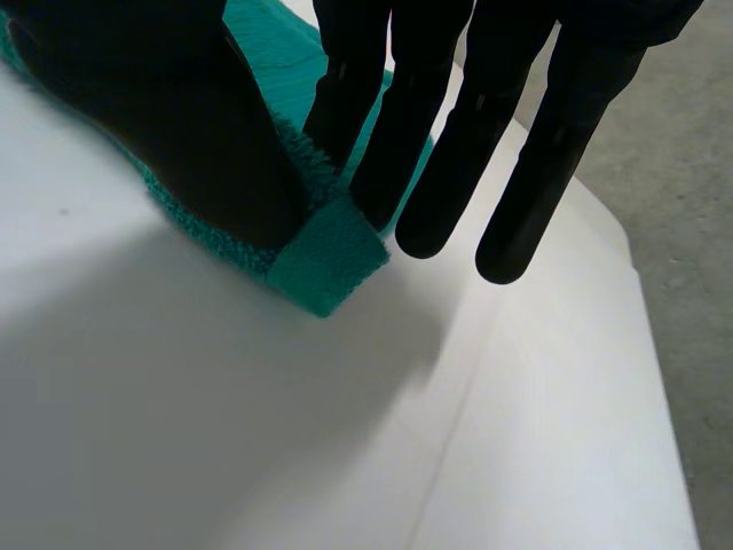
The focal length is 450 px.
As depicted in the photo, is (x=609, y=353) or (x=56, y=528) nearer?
(x=56, y=528)

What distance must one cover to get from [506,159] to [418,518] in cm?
36.3

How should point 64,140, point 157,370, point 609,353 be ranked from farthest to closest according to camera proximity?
point 609,353
point 64,140
point 157,370

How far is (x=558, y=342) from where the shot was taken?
0.237m

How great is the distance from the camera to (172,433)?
100 millimetres

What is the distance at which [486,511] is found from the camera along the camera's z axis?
138mm

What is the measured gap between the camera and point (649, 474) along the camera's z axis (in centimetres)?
20.8

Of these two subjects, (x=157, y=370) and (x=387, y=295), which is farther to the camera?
(x=387, y=295)

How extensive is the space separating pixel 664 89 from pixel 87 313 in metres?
0.619

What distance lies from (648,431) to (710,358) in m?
0.495

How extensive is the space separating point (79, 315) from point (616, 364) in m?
0.271

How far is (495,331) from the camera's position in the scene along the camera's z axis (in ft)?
0.674

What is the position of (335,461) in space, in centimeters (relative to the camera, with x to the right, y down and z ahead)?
(-0.7, 5.0, 11.9)

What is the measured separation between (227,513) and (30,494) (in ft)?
0.120

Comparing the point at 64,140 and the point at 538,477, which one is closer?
the point at 64,140

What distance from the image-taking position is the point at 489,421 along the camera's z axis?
0.165m

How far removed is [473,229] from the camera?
26.3cm

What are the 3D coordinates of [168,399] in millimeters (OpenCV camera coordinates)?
(-45, 30, 104)

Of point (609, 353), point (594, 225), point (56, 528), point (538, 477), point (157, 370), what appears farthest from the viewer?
point (594, 225)

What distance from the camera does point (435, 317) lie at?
0.185m

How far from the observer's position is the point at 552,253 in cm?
32.2

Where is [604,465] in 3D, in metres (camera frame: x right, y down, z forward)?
(0.103, 0.083, 0.190)

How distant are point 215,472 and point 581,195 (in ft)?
1.779
